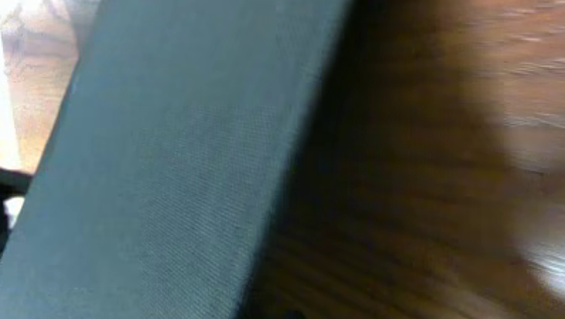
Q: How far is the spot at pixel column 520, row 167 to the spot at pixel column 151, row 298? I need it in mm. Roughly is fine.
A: 82 mm
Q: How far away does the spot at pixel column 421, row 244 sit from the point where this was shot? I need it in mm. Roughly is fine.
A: 98 mm
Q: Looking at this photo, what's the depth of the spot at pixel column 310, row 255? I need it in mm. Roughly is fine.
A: 131 mm
